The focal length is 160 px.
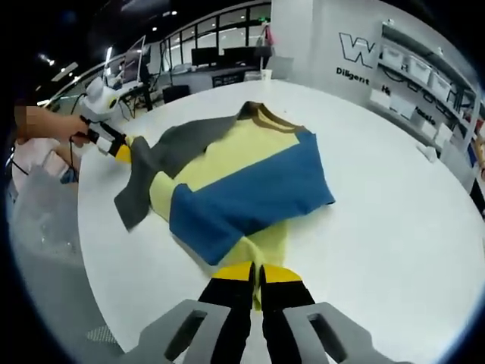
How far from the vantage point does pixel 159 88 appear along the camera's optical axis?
329.7 cm

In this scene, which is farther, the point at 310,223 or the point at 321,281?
the point at 310,223

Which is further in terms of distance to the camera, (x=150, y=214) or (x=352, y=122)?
(x=352, y=122)

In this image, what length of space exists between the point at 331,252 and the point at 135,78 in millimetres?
875

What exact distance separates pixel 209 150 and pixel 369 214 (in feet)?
0.941

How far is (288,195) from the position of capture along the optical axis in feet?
0.643

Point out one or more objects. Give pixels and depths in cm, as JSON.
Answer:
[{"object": "garment", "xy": [243, 182], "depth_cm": 22.0}]

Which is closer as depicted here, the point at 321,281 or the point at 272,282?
the point at 272,282

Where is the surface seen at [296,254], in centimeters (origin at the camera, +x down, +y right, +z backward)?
(7.0, 4.9, -15.9)

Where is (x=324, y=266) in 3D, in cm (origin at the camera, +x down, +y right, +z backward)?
(8.3, 7.9, -14.8)

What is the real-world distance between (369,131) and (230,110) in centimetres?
46.8

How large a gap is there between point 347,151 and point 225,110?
1.148ft

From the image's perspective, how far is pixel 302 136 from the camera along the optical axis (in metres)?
0.318

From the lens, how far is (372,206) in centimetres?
20.3

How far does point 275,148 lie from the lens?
11.31 inches

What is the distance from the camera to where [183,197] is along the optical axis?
0.560 ft

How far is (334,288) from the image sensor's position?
0.129 meters

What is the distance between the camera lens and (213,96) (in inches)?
22.21
